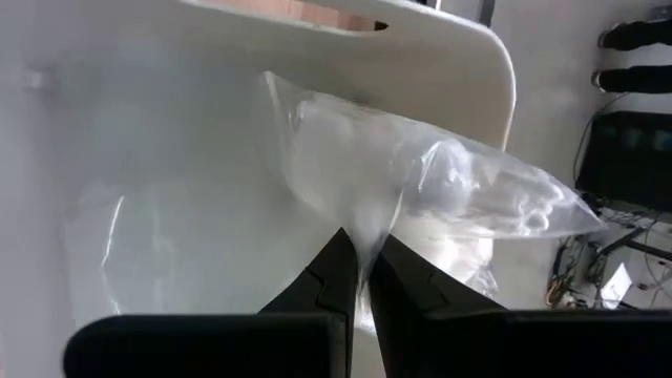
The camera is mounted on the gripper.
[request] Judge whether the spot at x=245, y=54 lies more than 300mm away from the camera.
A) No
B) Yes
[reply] A
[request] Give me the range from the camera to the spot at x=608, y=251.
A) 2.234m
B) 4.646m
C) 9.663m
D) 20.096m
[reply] A
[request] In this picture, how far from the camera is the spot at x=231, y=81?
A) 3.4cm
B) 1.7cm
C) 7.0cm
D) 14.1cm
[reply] D
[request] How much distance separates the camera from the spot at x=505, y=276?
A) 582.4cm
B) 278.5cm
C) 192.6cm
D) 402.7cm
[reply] C
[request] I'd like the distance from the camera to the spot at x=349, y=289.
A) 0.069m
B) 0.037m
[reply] A
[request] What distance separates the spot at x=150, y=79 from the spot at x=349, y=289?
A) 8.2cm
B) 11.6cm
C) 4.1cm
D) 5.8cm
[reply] B
